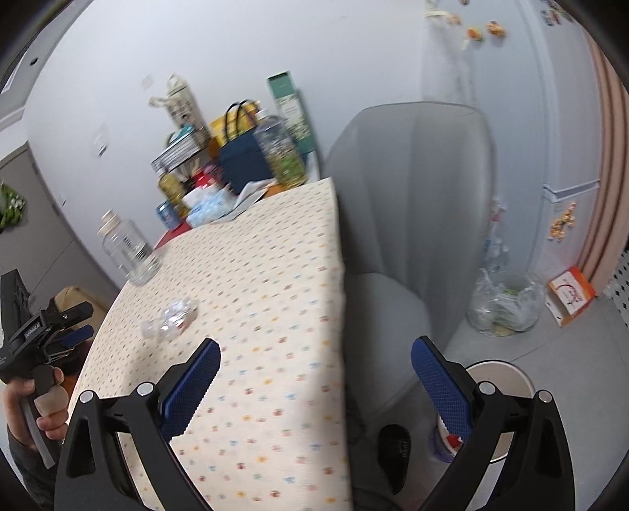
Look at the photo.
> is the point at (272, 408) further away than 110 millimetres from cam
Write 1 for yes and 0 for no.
1
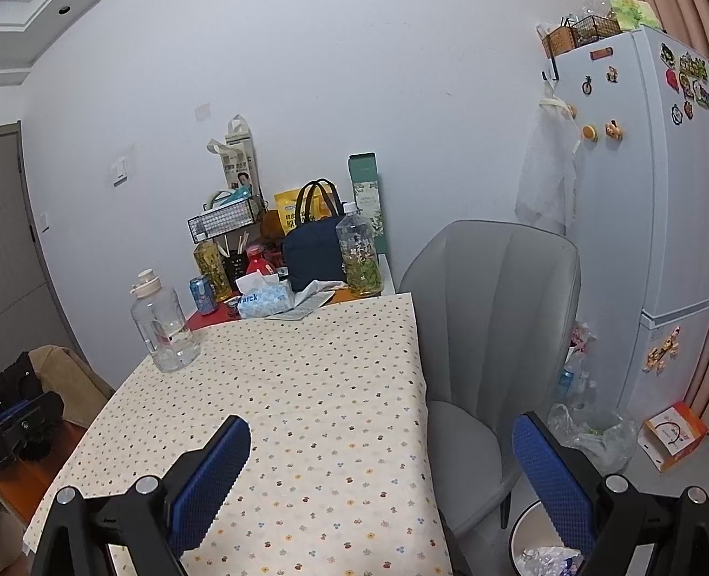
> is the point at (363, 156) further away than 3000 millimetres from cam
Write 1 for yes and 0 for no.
0
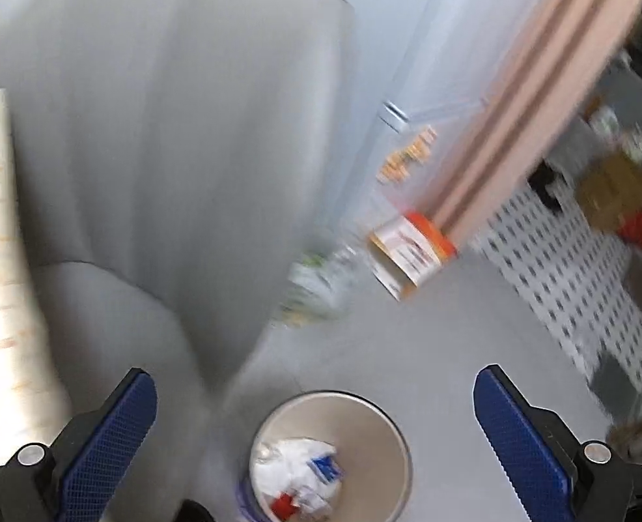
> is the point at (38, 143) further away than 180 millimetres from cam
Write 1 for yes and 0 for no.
1
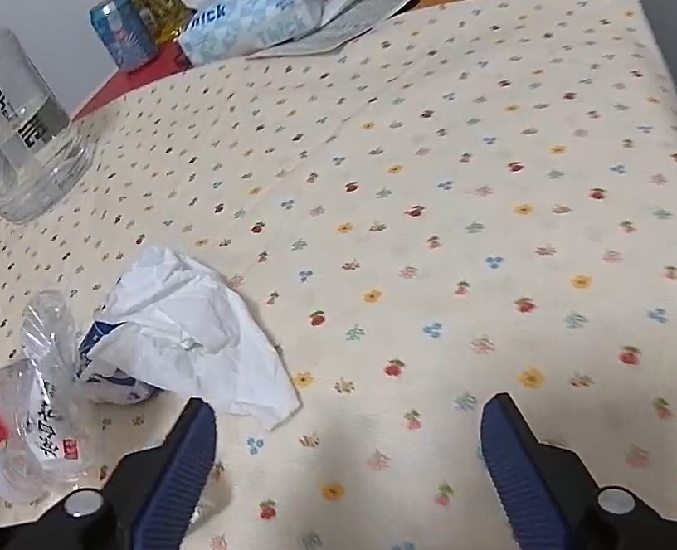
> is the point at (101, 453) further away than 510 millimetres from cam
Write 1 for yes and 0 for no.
0
